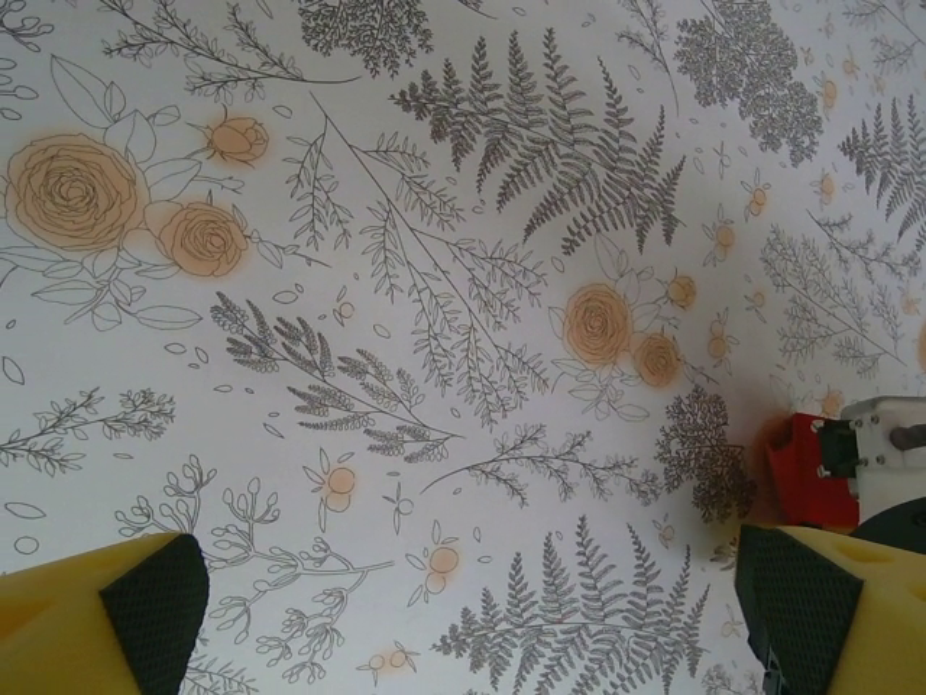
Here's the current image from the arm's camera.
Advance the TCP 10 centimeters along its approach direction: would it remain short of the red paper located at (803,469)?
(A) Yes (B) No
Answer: (A)
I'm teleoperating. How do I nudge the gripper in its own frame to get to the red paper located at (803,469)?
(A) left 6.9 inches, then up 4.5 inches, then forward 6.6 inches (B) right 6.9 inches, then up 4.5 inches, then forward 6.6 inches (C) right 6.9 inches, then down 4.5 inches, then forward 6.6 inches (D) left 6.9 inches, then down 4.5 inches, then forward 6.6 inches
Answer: (C)
